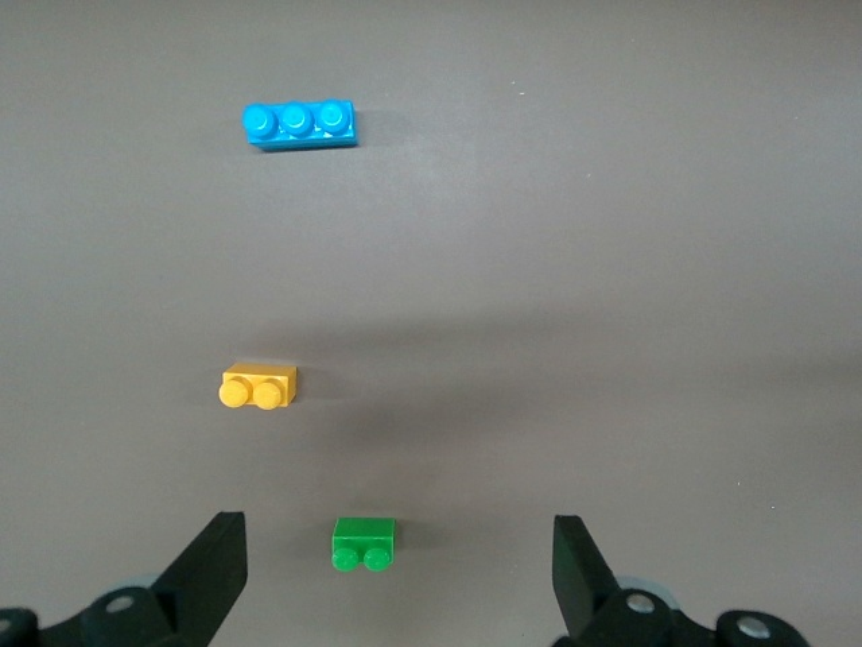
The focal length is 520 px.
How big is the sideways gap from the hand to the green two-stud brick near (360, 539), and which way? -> 6.8 cm to the left
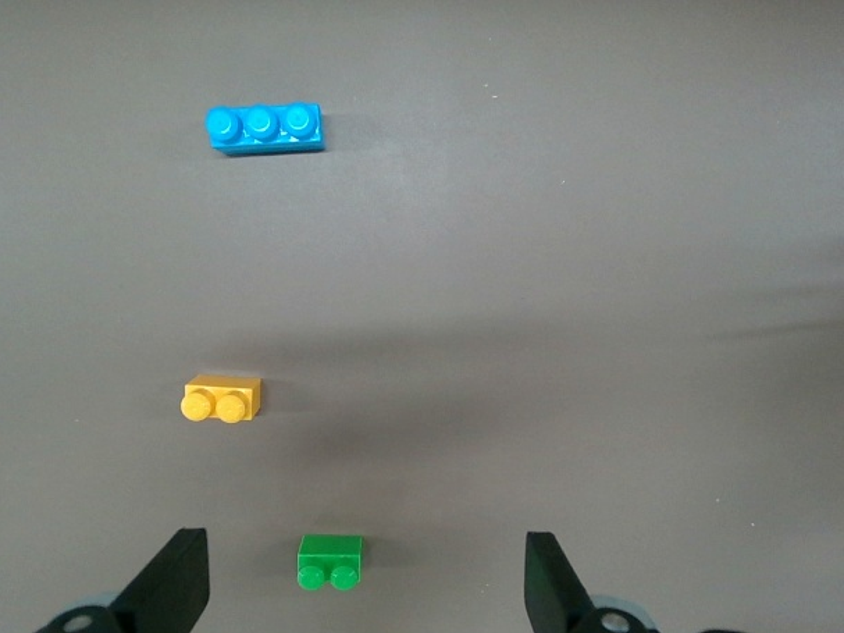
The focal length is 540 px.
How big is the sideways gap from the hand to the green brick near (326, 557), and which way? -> 6.8 cm to the left
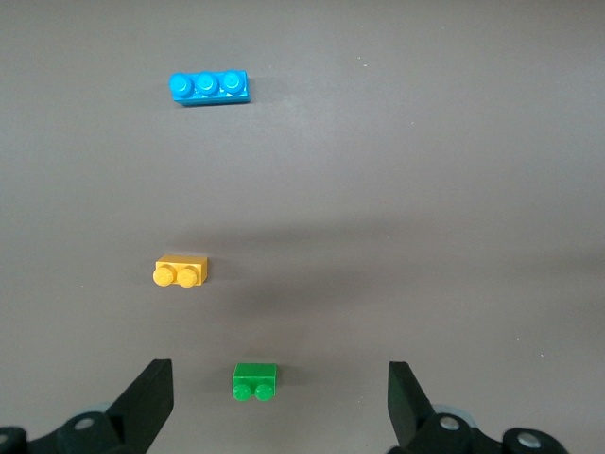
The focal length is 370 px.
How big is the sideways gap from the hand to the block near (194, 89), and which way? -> 12.9 cm to the left
